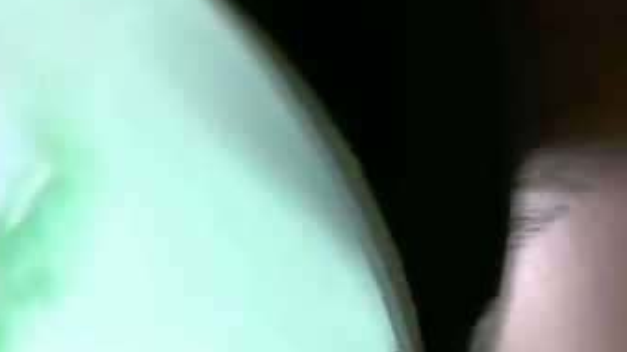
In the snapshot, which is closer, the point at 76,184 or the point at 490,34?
the point at 490,34

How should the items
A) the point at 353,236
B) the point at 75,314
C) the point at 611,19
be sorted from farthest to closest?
the point at 75,314, the point at 353,236, the point at 611,19

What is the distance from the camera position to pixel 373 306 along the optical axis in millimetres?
118

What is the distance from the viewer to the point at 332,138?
4.74 inches

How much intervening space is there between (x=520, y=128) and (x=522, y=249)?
2.6cm

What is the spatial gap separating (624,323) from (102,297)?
0.380 ft

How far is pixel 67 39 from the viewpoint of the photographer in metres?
0.127

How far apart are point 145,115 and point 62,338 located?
0.064 metres

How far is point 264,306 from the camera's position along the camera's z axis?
0.423ft

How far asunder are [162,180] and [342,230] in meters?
0.039

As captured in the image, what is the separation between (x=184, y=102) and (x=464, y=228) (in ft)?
0.201

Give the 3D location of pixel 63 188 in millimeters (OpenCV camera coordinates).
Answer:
(-53, 3, 140)

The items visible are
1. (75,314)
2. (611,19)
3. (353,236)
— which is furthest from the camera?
(75,314)

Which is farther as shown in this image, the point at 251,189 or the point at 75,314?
the point at 75,314

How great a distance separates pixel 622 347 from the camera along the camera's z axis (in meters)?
0.121

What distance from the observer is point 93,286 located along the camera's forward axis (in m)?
0.146

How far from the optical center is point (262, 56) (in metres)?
0.117

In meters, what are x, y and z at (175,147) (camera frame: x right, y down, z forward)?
(-0.027, -0.006, 0.126)

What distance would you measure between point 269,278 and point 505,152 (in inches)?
2.13

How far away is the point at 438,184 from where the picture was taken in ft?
0.394

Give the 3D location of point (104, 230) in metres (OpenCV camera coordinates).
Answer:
(-0.044, 0.012, 0.140)

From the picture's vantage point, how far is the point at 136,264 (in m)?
0.139

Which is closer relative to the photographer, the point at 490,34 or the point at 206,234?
the point at 490,34
